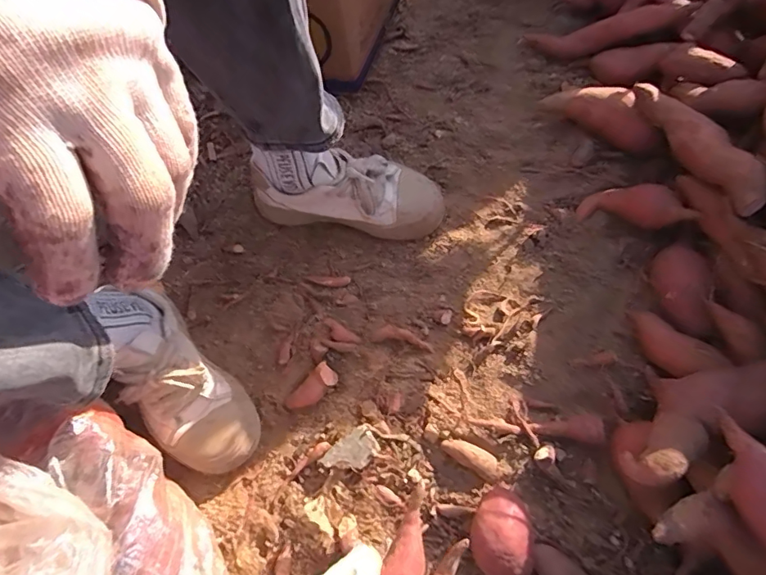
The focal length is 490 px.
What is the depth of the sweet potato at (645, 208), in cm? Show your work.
Opposite edges: (575, 211), (697, 212)
True size ≈ 13.8 cm
Size in pixels = √((697 − 575)² + (212 − 211)²) = 122 px
Distance from the camera = focal length × true size ÷ size in pixels = 490 × 13.8 ÷ 122 = 55.4 cm
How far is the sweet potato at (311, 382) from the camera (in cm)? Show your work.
Opposite edges: (291, 409), (332, 368)
True size ≈ 6.3 cm
Size in pixels = √((332 − 291)² + (409 − 368)²) = 58 px
Distance from the camera = focal length × true size ÷ size in pixels = 490 × 6.3 ÷ 58 = 53.2 cm
